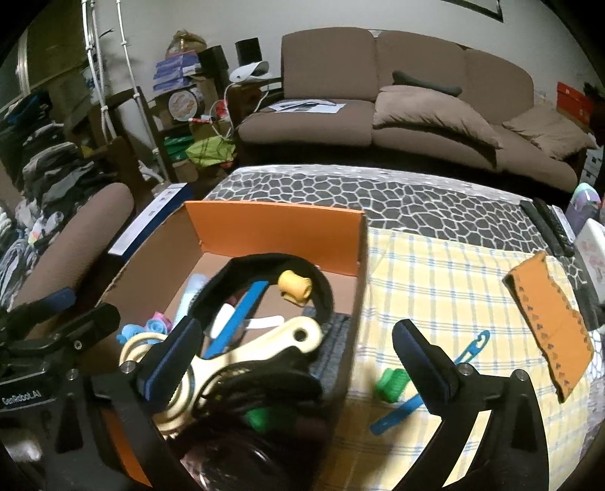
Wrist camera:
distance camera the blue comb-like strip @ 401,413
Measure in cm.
About 16.0 centimetres
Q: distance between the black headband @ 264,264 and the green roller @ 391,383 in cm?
About 18.3 centimetres
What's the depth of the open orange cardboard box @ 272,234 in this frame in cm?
About 27.2 centimetres
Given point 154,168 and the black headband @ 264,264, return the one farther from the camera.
Point 154,168
